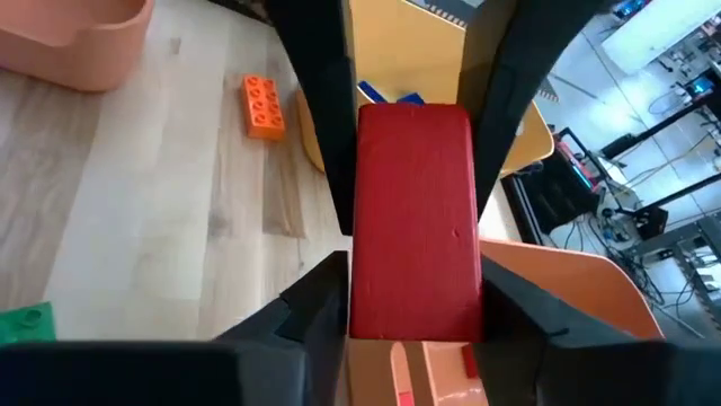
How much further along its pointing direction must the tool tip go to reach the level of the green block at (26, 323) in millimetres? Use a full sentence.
The forward distance from the fingertips along the tool axis to the green block at (26, 323) is 59 millimetres.
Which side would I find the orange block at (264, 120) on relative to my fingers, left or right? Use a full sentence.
Measured against the claw, the orange block at (264, 120) lies left.
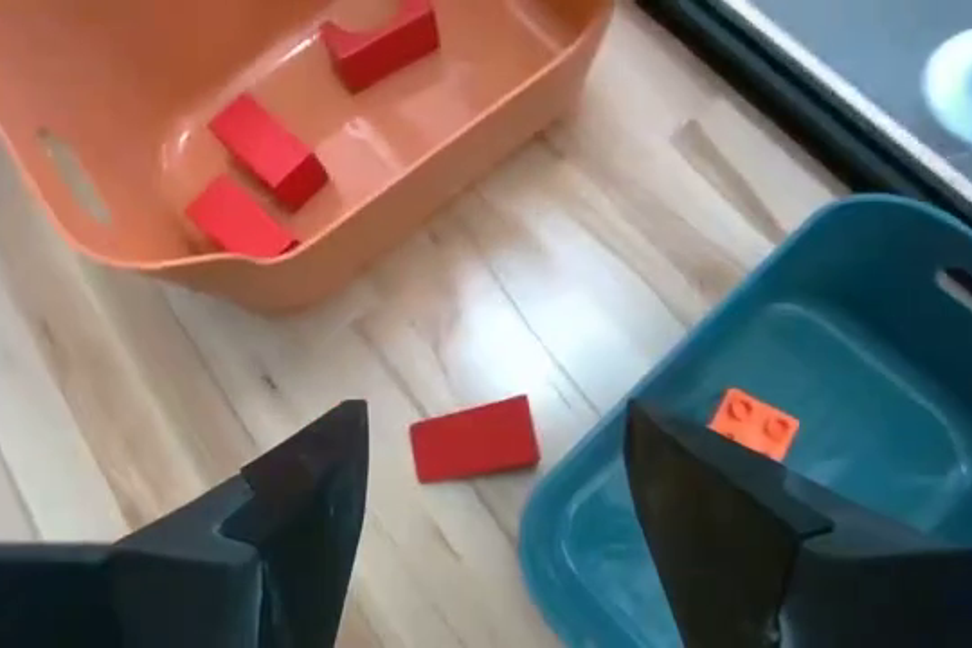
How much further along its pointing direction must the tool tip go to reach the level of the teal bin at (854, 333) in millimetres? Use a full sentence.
The forward distance from the fingertips along the tool axis to the teal bin at (854, 333) is 157 millimetres.
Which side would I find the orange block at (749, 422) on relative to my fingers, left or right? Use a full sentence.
Measured against the claw, the orange block at (749, 422) lies right.
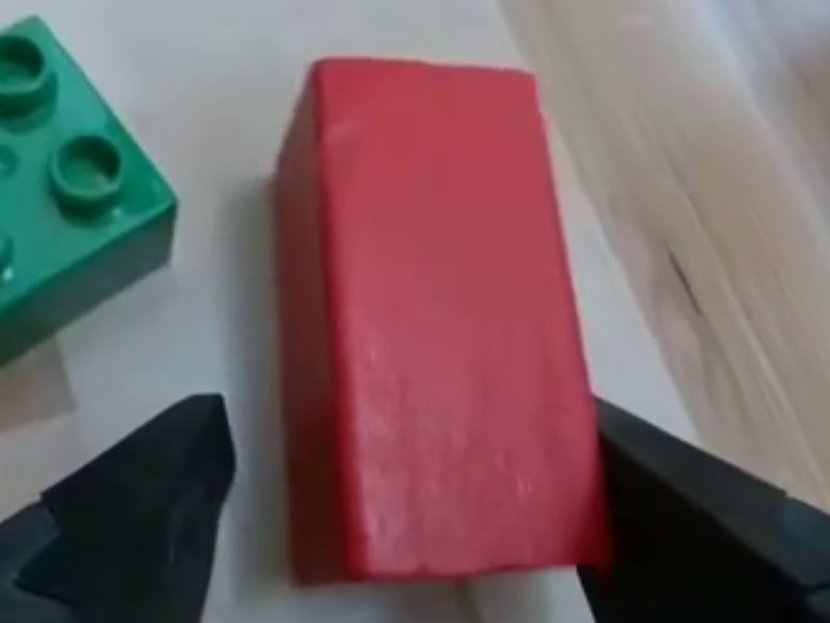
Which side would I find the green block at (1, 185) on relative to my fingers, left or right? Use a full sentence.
Measured against the claw, the green block at (1, 185) lies left.
